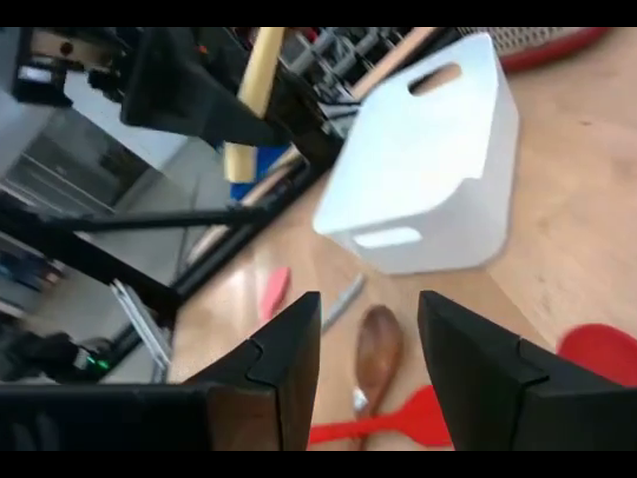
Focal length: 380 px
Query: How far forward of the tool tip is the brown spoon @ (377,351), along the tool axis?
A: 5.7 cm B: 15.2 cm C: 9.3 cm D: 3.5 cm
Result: B
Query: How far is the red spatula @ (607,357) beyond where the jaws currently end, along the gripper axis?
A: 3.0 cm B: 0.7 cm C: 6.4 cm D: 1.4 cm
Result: C
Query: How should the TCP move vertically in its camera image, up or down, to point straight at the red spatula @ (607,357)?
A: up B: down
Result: B
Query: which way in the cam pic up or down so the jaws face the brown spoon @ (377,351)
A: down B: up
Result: A
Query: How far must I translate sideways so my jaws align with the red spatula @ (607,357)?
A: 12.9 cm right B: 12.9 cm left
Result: A
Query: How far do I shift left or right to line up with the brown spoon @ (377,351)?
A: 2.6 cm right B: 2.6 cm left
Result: A
